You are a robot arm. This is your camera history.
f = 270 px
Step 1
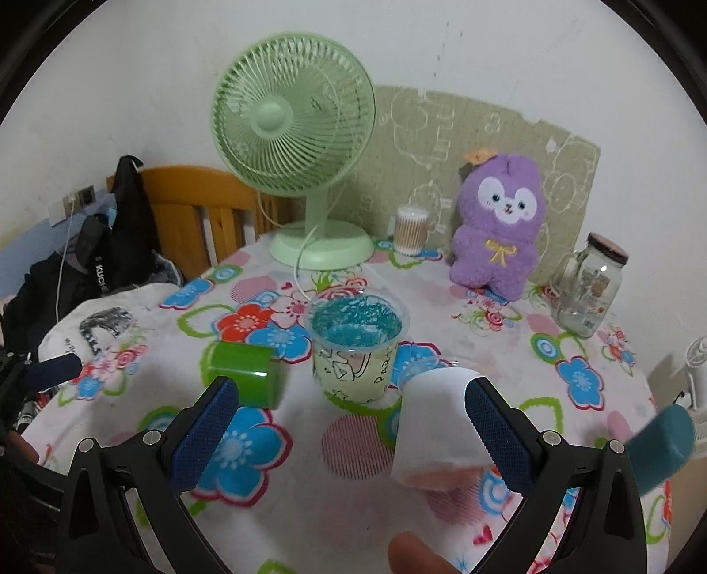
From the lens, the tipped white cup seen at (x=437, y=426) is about 5.6 in away.
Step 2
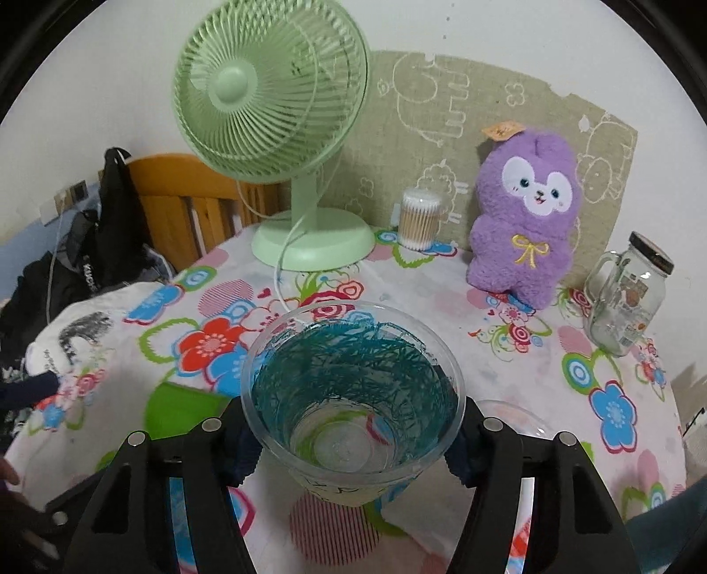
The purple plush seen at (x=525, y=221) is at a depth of 9.5 in.
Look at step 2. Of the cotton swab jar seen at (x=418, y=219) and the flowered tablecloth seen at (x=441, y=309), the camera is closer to the flowered tablecloth.
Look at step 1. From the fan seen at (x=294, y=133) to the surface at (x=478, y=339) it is 12.3 in.
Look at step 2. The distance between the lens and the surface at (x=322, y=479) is 2.6 in.
